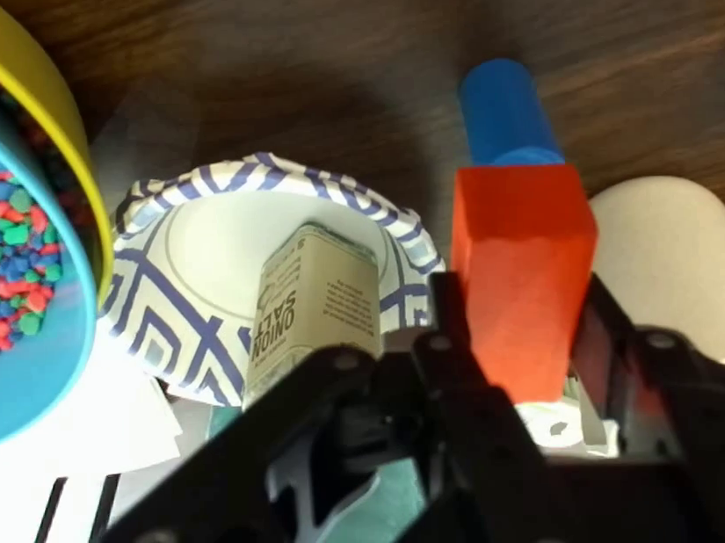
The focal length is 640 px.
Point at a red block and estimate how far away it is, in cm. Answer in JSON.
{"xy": [523, 232], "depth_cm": 13.9}
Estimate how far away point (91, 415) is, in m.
0.355
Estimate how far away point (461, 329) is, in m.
0.135
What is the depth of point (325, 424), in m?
0.105
